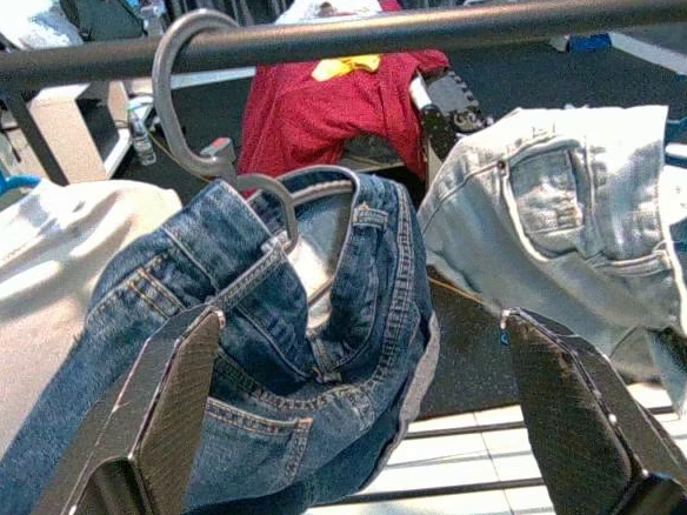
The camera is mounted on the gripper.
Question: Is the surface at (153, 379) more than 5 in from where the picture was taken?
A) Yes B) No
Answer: B

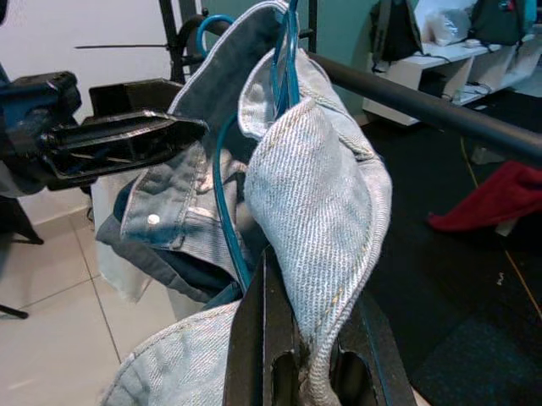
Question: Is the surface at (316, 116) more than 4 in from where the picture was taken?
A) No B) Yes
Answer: A

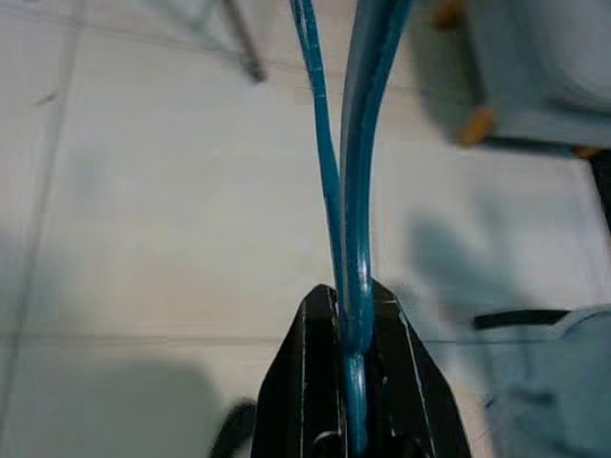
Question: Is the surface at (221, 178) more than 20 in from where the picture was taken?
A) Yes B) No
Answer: A

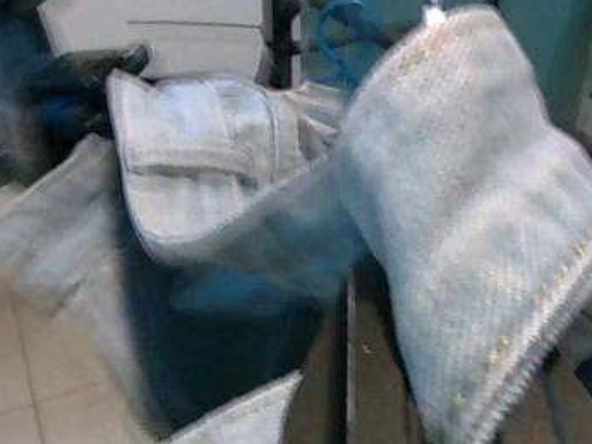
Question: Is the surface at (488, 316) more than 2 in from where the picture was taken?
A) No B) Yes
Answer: B

